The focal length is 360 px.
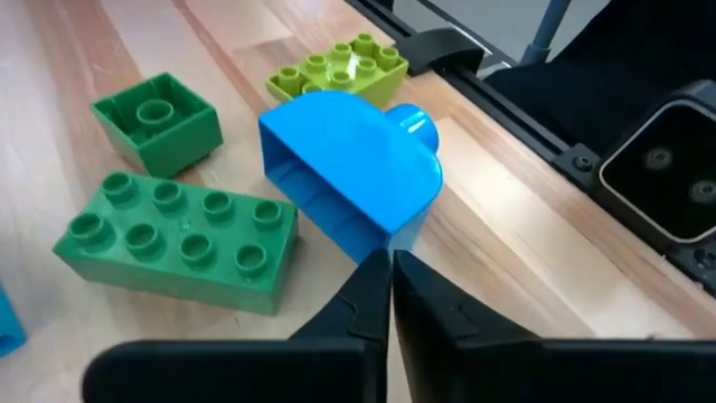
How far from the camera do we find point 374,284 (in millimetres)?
80

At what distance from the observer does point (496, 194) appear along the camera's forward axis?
0.524ft

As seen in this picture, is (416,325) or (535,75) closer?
(416,325)

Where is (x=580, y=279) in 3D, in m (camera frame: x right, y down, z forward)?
(0.085, 0.029, 0.139)

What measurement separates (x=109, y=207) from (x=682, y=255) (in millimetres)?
214

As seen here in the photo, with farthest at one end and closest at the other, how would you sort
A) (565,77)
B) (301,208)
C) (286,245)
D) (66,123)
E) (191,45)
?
(565,77) → (191,45) → (66,123) → (301,208) → (286,245)

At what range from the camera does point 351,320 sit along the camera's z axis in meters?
0.06

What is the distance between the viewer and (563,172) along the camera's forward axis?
172 mm

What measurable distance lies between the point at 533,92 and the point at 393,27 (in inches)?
15.48

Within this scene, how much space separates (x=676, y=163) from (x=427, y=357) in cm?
12.8

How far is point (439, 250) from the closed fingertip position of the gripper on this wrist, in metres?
0.04

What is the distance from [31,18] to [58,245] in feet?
0.58

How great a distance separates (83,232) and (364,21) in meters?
0.20

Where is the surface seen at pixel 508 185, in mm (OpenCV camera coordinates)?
(67, -9, 164)

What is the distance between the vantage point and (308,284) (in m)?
0.12

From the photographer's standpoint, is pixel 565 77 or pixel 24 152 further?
pixel 565 77

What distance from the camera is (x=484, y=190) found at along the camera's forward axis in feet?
0.52

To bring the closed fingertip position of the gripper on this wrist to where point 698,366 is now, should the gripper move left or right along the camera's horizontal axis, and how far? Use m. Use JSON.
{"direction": "right", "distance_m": 0.023}

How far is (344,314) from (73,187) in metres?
0.13

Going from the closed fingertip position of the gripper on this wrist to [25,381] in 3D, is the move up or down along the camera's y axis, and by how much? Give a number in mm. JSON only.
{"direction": "down", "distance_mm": 29}

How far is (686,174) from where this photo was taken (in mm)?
131

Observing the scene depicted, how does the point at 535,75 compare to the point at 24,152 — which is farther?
the point at 535,75

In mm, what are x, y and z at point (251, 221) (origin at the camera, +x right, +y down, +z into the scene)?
(-34, 5, 114)

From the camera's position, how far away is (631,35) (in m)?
0.54

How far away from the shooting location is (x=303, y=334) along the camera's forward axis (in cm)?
5.9

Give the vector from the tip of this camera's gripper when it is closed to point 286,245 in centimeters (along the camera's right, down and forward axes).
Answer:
(-3.3, -0.6, 0.4)

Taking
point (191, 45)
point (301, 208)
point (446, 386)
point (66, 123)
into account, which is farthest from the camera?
point (191, 45)
